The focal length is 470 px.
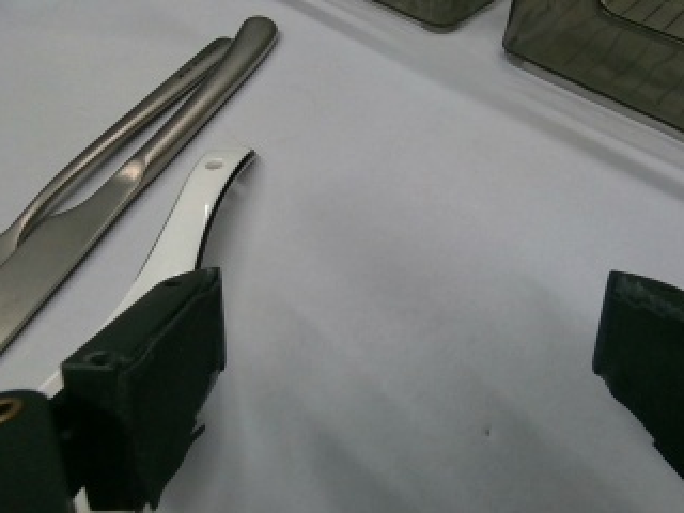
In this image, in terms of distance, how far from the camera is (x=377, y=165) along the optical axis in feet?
0.561

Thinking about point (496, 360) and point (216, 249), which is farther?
point (216, 249)

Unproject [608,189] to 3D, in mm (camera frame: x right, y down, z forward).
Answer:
(93, -24, 158)

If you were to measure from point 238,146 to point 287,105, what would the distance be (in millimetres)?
30

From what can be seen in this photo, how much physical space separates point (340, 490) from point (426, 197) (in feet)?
0.316

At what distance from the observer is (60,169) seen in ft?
0.594

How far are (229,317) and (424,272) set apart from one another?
6.0 cm

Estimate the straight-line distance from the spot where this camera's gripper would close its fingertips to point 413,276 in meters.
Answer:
0.031

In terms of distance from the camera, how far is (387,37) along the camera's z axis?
0.720ft

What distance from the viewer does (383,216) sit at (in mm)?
157

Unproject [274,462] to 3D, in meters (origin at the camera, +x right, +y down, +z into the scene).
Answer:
(-0.016, 0.050, 0.114)

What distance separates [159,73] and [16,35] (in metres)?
0.096

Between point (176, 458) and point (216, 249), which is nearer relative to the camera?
point (176, 458)

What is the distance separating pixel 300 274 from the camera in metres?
0.146

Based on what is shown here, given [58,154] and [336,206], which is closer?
[336,206]

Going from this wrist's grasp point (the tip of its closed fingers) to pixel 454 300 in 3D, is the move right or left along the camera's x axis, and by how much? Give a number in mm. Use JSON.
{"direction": "right", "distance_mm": 19}

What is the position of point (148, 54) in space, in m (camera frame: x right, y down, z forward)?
(-0.092, -0.096, 0.225)

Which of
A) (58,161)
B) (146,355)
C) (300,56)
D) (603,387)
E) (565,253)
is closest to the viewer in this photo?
(146,355)

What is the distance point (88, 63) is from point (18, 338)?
0.146m

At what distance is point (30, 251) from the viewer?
0.154m

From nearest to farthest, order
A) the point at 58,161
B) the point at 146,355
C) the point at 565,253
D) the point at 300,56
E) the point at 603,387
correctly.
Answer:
1. the point at 146,355
2. the point at 603,387
3. the point at 565,253
4. the point at 58,161
5. the point at 300,56

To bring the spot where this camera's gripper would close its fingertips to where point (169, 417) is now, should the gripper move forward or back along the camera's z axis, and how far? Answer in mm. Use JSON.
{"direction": "back", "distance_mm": 40}

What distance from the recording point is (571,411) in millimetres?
115

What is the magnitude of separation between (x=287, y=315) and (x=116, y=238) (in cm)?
6.7

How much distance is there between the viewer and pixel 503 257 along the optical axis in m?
0.144

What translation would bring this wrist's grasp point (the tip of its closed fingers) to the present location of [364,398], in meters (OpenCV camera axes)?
(-0.008, 0.030, 0.009)

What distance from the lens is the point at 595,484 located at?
0.105 meters
